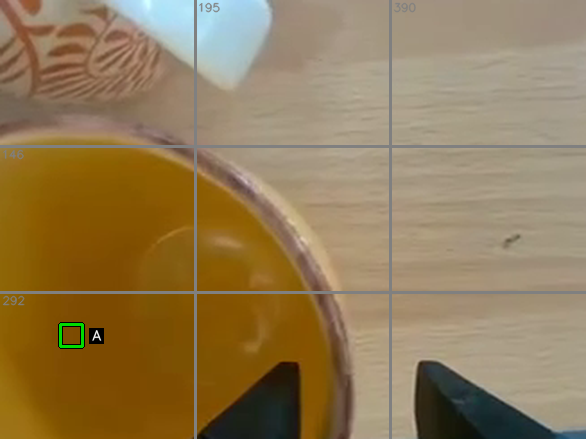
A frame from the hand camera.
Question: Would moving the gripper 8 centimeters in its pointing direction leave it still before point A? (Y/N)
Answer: N

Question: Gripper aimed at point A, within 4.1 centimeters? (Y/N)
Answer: N

